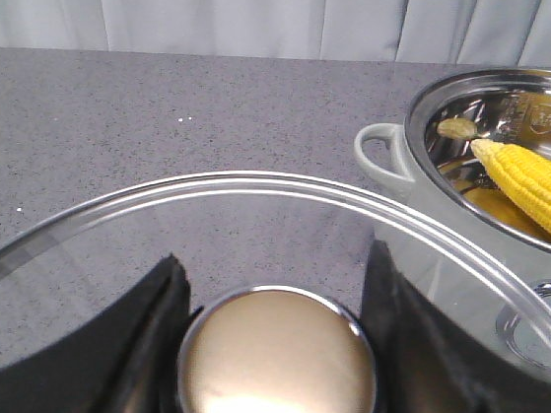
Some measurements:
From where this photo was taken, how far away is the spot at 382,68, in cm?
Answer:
71.4 cm from the camera.
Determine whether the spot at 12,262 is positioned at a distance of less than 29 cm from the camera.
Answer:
yes
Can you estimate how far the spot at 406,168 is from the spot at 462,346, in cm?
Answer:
I get 26.6 cm.
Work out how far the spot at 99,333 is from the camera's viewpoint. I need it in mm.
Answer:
Close to 83 mm.
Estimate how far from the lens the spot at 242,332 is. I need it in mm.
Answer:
It's roughly 101 mm from the lens.
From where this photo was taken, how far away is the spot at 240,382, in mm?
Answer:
Somewhere near 93 mm.
